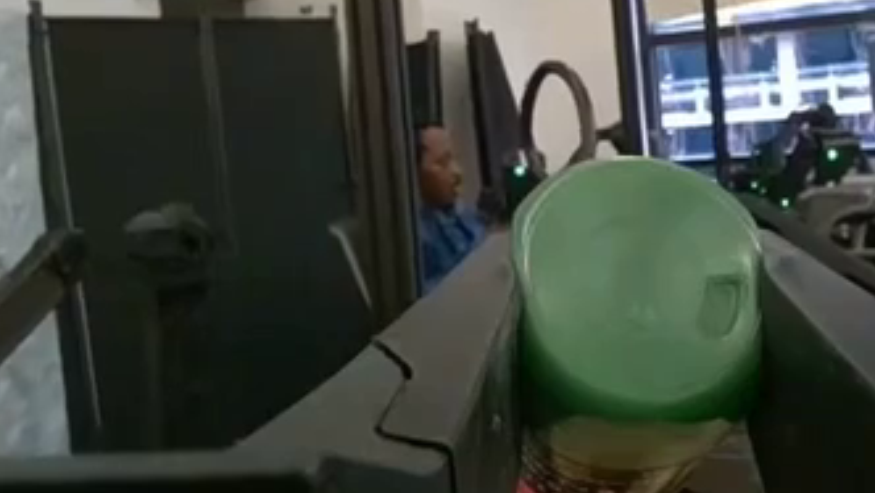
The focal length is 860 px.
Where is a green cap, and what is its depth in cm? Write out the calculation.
Position in the image: (636, 257)
Endpoints: (636, 159), (636, 420)
Apparent span = 420 - 159 = 261 px
Real span ≈ 2.9 cm
Depth = focal length * real span / apparent span = 860 * 2.9 / 261 = 9.6 cm
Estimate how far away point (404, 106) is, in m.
0.64
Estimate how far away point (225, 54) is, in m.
3.06
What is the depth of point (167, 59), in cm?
290.4
